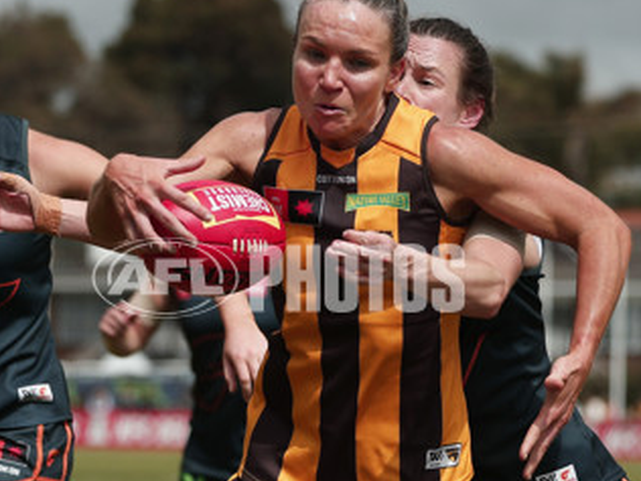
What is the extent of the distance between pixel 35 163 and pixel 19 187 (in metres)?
0.95

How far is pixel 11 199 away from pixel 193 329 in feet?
11.6

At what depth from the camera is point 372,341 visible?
5105 millimetres

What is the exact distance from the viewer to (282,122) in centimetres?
534

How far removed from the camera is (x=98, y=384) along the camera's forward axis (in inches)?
2268

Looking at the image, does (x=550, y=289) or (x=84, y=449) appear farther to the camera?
(x=550, y=289)

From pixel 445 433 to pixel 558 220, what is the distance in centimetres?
71

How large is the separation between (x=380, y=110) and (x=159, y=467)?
1258 inches

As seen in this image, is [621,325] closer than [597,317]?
No

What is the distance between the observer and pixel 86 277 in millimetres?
71799

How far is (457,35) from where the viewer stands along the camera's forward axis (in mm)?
5858

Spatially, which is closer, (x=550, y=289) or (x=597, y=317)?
(x=597, y=317)

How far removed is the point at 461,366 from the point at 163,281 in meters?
0.99

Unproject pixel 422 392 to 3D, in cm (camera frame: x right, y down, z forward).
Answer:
(29, 44, 516)

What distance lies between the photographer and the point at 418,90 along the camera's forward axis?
575cm

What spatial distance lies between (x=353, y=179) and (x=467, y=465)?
0.93 meters

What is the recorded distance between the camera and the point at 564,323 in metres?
72.0

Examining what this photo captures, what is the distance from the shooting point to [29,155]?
6623mm

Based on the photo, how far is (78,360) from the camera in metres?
73.5

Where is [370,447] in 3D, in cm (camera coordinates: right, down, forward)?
(14, 59, 514)

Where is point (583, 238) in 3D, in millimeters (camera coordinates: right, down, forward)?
(733, -5, 5022)

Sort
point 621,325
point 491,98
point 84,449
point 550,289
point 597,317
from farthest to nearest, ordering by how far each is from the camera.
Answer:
1. point 550,289
2. point 621,325
3. point 84,449
4. point 491,98
5. point 597,317

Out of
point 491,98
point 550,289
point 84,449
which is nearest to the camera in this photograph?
point 491,98
